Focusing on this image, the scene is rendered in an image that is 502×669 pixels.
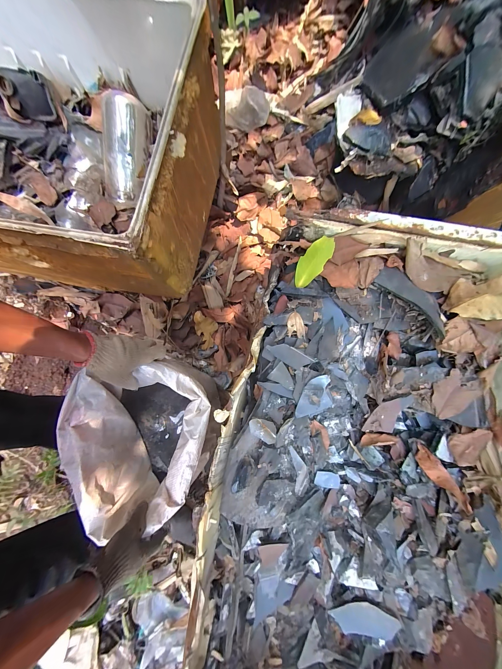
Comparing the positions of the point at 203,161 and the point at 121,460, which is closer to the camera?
the point at 203,161

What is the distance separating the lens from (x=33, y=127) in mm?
576

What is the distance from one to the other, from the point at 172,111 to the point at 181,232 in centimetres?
19.1

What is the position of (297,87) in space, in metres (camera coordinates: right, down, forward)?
(0.168, -0.910, 0.817)

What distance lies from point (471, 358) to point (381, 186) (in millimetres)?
614

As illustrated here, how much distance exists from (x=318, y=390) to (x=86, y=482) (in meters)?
0.51

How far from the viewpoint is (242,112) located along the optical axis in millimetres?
795

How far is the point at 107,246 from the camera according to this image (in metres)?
0.36

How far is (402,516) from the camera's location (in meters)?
0.44

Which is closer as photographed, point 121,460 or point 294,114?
point 121,460

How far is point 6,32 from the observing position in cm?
52.7

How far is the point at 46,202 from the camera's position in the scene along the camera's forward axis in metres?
0.53

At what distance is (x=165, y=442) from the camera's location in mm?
617

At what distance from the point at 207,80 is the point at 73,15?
357mm

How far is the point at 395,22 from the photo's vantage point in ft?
2.10

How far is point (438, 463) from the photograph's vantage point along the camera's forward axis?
43.9 centimetres

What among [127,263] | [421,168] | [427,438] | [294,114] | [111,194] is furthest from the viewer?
[294,114]

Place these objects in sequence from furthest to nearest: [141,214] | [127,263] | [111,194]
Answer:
1. [111,194]
2. [127,263]
3. [141,214]

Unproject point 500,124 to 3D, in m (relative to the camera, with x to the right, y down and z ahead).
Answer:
(0.525, -0.445, 0.473)

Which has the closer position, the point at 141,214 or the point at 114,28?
the point at 141,214

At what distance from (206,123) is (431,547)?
37.84 inches

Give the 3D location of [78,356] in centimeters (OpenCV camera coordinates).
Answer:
(-27.3, 3.4, 35.1)

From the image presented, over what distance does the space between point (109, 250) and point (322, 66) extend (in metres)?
1.07
